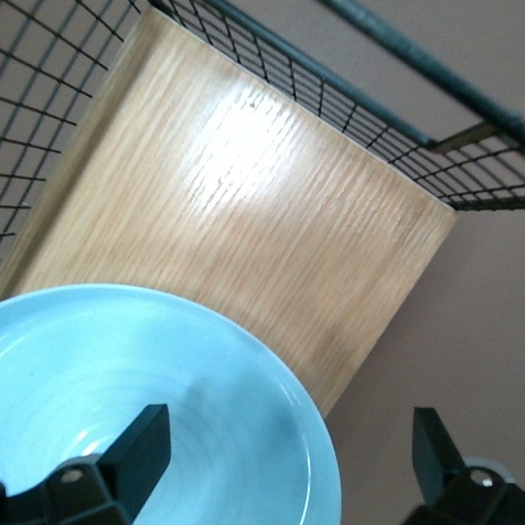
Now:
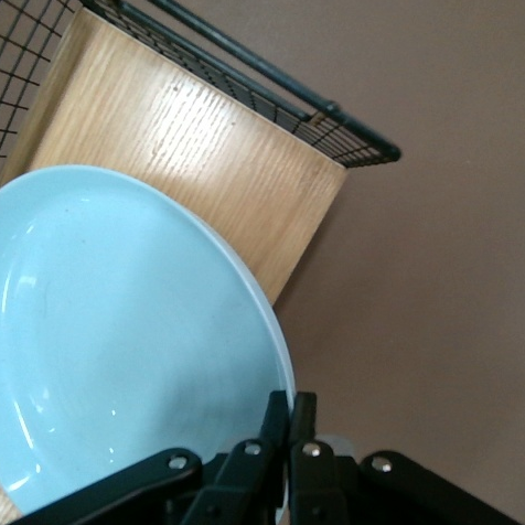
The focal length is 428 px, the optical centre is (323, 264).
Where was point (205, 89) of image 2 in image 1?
[288, 107]
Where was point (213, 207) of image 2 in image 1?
[286, 252]
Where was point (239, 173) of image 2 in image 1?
[322, 211]
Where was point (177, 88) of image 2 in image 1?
[254, 105]
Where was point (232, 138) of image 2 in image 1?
[316, 167]
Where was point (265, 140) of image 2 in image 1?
[357, 172]
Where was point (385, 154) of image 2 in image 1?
out of view
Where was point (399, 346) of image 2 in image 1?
[473, 419]
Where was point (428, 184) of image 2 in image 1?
[516, 232]
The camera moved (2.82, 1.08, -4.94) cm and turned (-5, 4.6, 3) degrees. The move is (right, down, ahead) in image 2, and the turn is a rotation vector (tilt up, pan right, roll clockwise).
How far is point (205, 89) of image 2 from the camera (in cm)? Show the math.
Same point in image 1: (288, 107)
Lens distortion: small
Without the rotation = (288, 107) rotated by (5, -4.6, -3) degrees = (242, 64)
Parallax in x = 242 − 205 = 37 px
Pixels from centre = 242 − 323 = -81 px
Depth = (focal length × move right − pixels from centre × move ahead) ÷ parallax = (428 × 2.82 − (-81) × (-4.94)) ÷ 37 = (1206.96 − 400.14) ÷ 37 = 806.82 ÷ 37 = 21.8 cm
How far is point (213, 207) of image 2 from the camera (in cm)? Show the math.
Same point in image 1: (286, 252)
Lens distortion: small
Without the rotation = (286, 252) rotated by (5, -4.6, -3) degrees = (249, 217)
Parallax in x = 249 − 213 = 36 px
Pixels from centre = 249 − 323 = -74 px
Depth = (focal length × move right − pixels from centre × move ahead) ÷ parallax = (428 × 2.82 − (-74) × (-4.94)) ÷ 36 = (1206.96 − 365.56) ÷ 36 = 841.4 ÷ 36 = 23.4 cm
